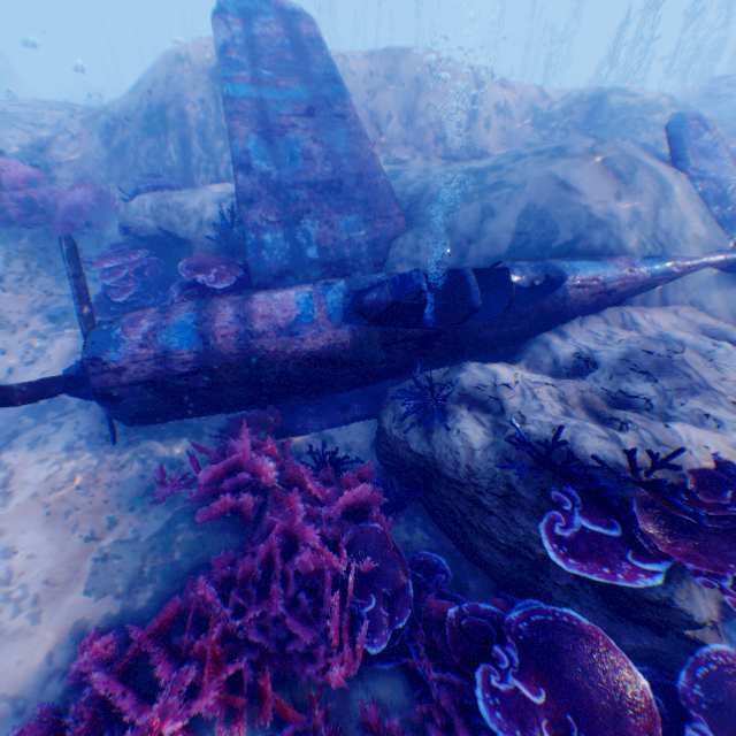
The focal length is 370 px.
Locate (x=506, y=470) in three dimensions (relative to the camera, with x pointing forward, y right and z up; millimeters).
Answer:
(3312, 1247, -926)

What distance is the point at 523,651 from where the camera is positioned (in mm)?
2566

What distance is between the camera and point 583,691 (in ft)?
7.91

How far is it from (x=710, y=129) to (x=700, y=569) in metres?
7.00

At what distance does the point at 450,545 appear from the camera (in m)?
4.08

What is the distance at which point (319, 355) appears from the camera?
13.7 feet

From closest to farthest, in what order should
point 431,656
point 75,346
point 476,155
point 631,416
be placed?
point 431,656, point 631,416, point 75,346, point 476,155

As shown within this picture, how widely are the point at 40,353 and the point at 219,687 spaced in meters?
5.83

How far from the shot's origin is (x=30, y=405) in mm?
5109

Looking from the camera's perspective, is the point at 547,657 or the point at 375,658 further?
the point at 375,658

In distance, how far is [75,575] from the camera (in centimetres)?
353

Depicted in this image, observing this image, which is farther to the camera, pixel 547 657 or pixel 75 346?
pixel 75 346

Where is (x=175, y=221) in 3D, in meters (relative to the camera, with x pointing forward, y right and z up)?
(6.81, -3.56, 2.71)

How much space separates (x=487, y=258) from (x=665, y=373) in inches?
104

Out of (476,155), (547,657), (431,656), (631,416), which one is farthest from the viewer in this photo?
(476,155)

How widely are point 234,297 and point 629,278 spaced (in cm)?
489

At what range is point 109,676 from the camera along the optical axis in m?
2.70

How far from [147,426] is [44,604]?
6.94 feet

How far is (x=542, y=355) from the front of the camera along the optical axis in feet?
14.4

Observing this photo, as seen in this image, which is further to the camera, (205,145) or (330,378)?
(205,145)

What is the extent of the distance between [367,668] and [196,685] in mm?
1394

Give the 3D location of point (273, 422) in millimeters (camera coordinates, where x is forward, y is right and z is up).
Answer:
(4680, -1206, -695)

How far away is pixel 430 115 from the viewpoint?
828cm
